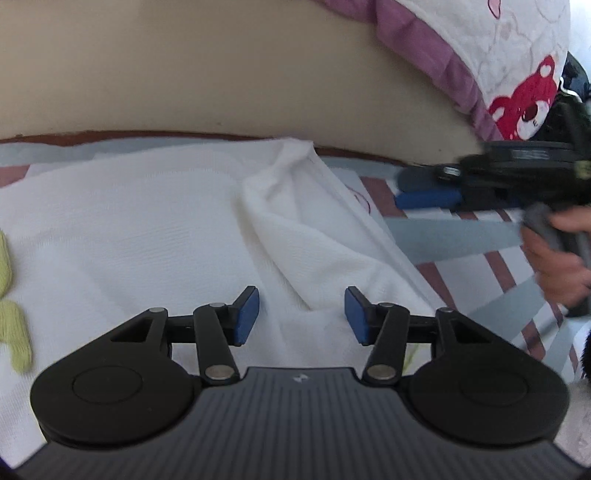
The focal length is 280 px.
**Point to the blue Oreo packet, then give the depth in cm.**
I can't spot any blue Oreo packet.

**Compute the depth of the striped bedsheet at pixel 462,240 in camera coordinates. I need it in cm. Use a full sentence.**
The camera is 33.0 centimetres from the striped bedsheet at pixel 462,240.

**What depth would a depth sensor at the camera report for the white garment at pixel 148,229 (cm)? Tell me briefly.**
Maybe 16.8 centimetres.

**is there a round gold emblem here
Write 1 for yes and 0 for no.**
0

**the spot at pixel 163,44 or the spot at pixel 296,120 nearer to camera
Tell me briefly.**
I'd say the spot at pixel 163,44.

